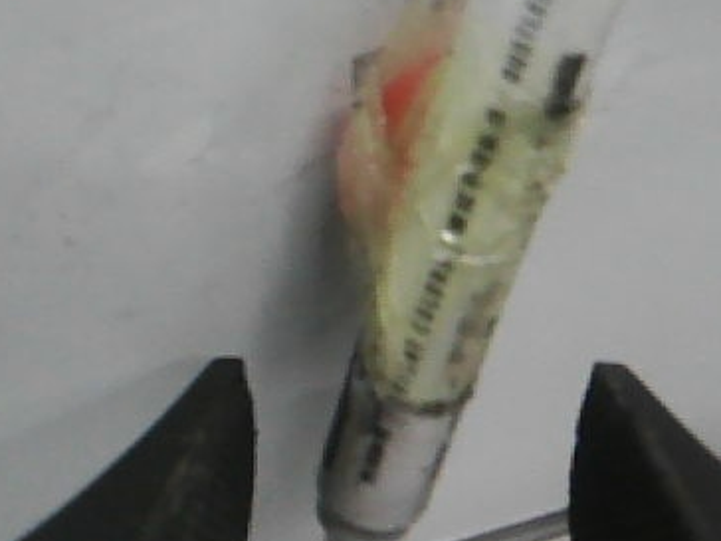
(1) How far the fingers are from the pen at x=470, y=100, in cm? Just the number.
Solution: 4.3
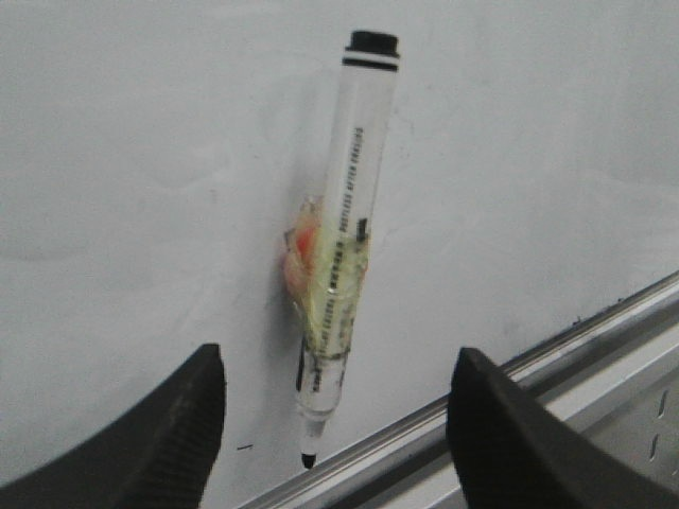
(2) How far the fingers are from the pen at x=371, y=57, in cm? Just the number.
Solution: 7.9
